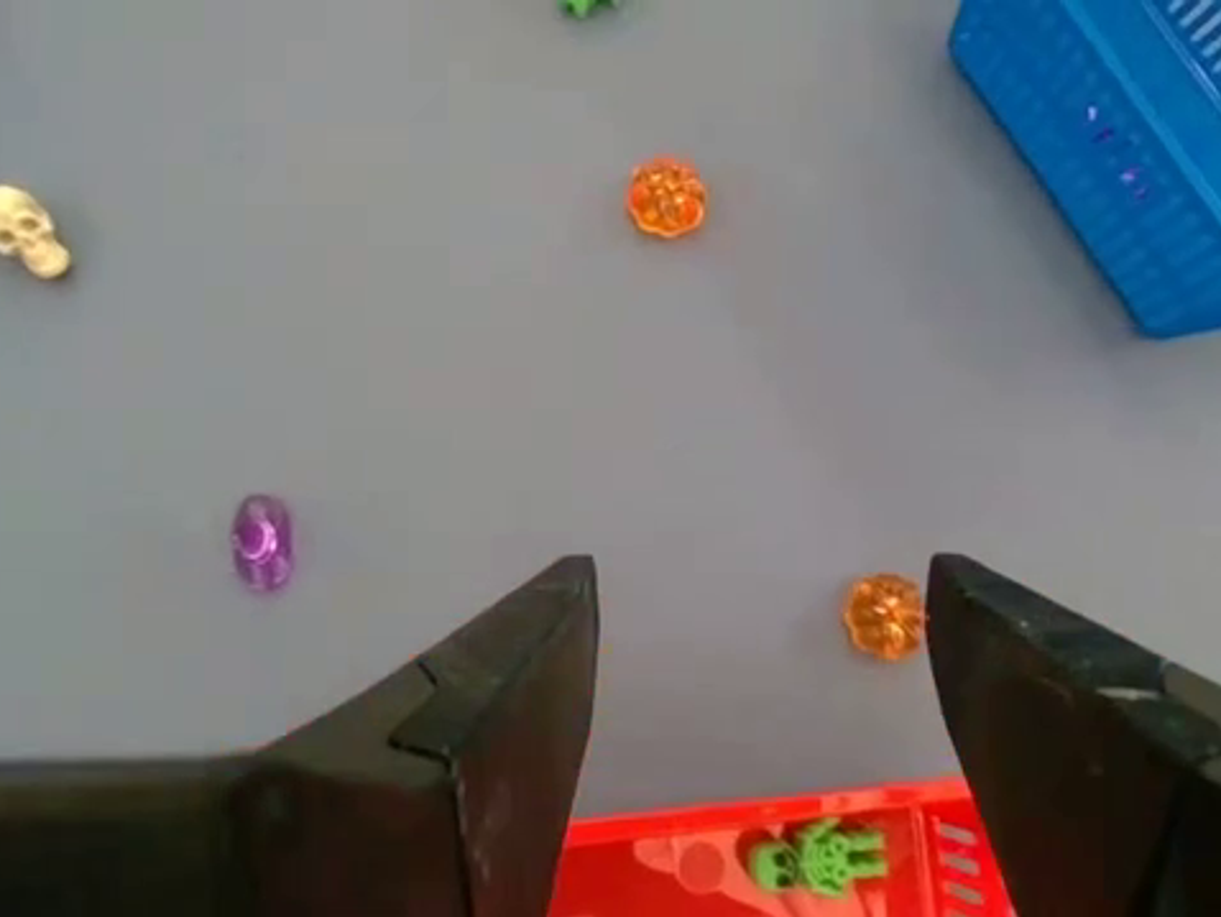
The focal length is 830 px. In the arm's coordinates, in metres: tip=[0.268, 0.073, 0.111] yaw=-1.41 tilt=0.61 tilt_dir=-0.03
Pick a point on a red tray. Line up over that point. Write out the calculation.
Red tray: at (772, 856)
Going straight down, the gripper lands at: (673, 630)
Gap right in the image ≈ 0.024 m
Gap up in the image ≈ -0.056 m
Image right, in the arm's axes = (cos(yaw), sin(yaw)) = (cos(-1.41), sin(-1.41)) = (0.160, -0.987)
Image up, in the arm's axes = (-sin(yaw), cos(yaw)) = (0.987, 0.160)
Move = gap right × image right + gap up × image up = 0.024 × (0.160, -0.987) + (-0.056) × (0.987, 0.160) = (-0.051, -0.033) m
Goal = tip + move = (0.268, 0.073) + (-0.051, -0.033) = (0.217, 0.040) m
Distance to move = √((-0.051)² + (-0.033)²) = 0.061 m
Lined up before the move (within 0.02 m)? 0.061 ≥ 0.02, so no
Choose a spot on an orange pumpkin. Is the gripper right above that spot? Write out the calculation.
Orange pumpkin: at (879, 614)
Going straight down, the gripper lands at: (673, 630)
Gap right in the image ≈ 0.058 m
Gap up in the image ≈ 0.005 m
Image right, in the arm's axes = (cos(yaw), sin(yaw)) = (cos(-1.41), sin(-1.41)) = (0.160, -0.987)
Image up, in the arm's axes = (-sin(yaw), cos(yaw)) = (0.987, 0.160)
Move = gap right × image right + gap up × image up = 0.058 × (0.160, -0.987) + 0.005 × (0.987, 0.160) = (0.014, -0.056) m
Goal = tip + move = (0.268, 0.073) + (0.014, -0.056) = (0.282, 0.017) m
Distance to move = √(0.014² + (-0.056)²) = 0.058 m
Lined up (within 0.02 m)? 0.058 ≥ 0.02, so no
